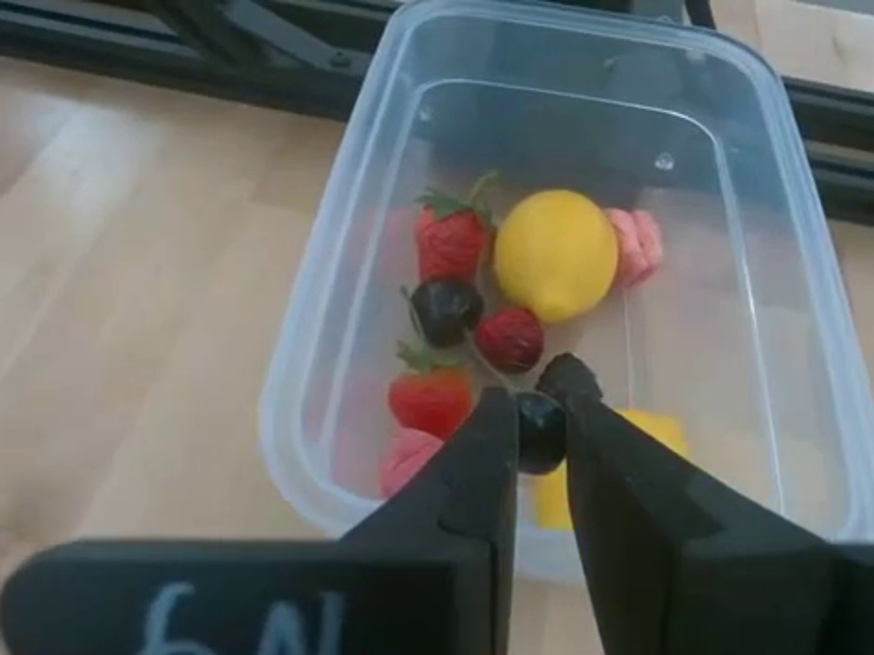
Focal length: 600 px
(1) If you spun the picture half a turn, which of the yellow lemon at pixel x=556, y=254 or the small dark cherry at pixel x=538, y=433 would sit lower in the frame? Format: JSON
Solution: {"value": "the yellow lemon"}
(2) Moving at the same steady speed straight from the camera, which could the gripper reach first, the yellow lemon at pixel x=556, y=254 or the small dark cherry at pixel x=538, y=433? Format: JSON
Solution: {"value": "the small dark cherry"}
